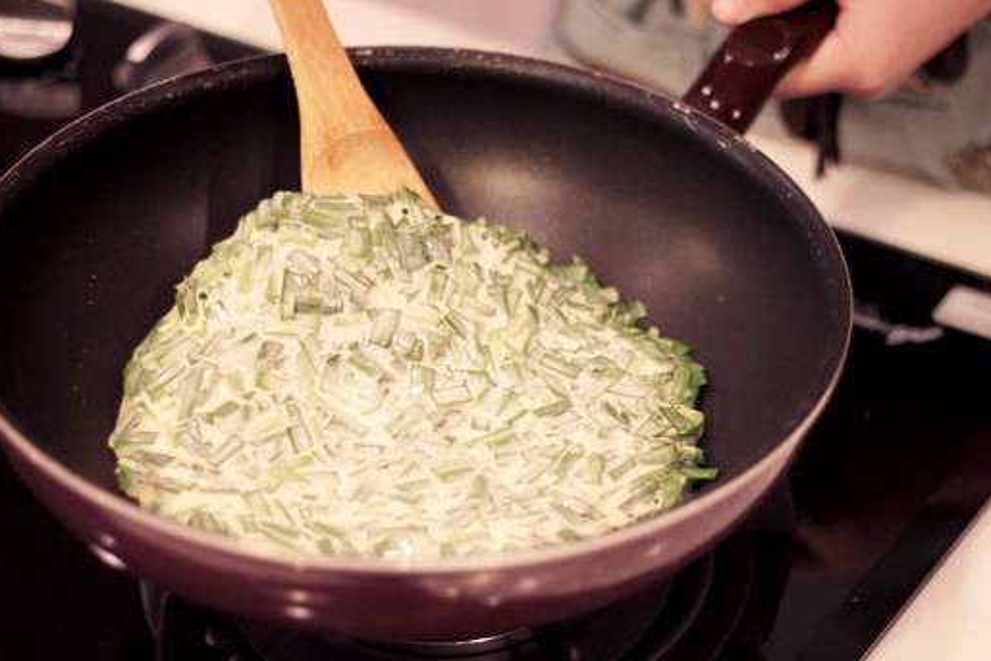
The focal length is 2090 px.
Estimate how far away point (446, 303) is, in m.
0.68
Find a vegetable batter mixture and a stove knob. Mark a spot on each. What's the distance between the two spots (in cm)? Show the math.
Vegetable batter mixture: at (400, 390), depth ≈ 64.6 cm
Stove knob: at (160, 56), depth ≈ 88.1 cm
Offset in the image plane ≈ 17.7 cm
Depth offset = 88.1 - 64.6 = 23.5 cm
Total distance = sqrt(offset in the image plane^2 + depth offset^2) = sqrt(17.7^2 + 23.5^2) = 29.4 cm
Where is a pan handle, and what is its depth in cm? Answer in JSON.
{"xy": [758, 62], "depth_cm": 69.7}
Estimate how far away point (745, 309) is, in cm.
69.4
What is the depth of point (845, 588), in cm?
66.6
